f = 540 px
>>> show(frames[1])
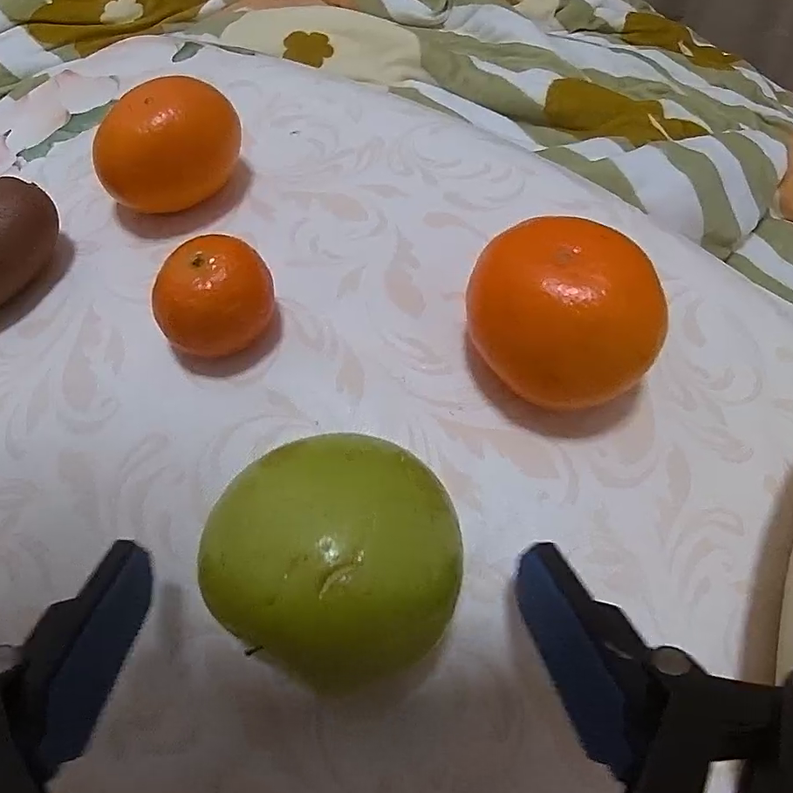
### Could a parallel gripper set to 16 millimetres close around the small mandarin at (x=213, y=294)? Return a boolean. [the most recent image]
False

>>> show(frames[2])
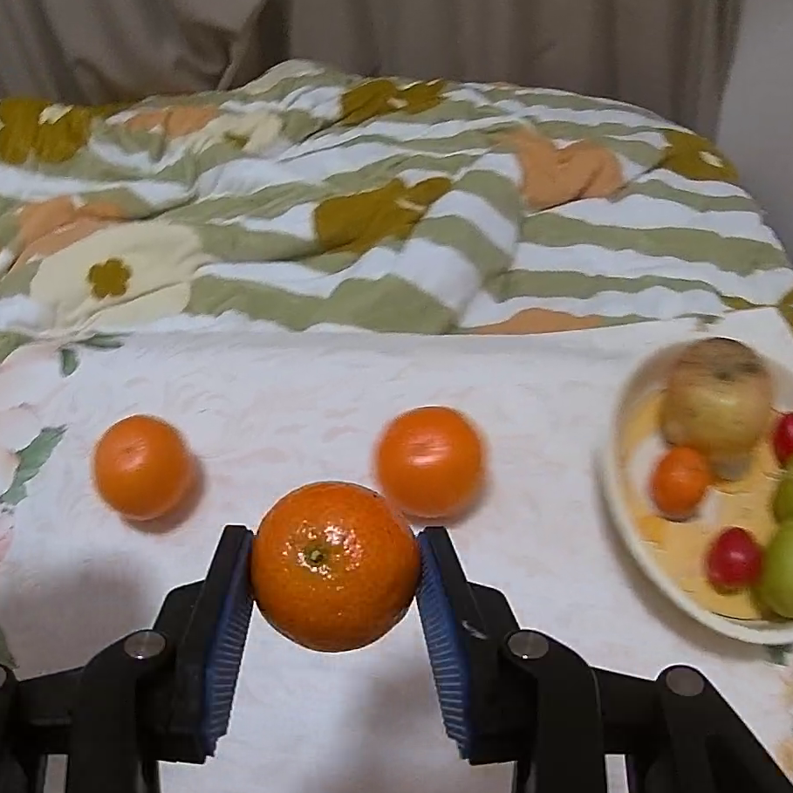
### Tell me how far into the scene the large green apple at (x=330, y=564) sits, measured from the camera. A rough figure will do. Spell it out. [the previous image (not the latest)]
Eighty-nine millimetres

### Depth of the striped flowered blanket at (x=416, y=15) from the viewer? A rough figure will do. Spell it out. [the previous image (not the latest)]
Six hundred forty millimetres

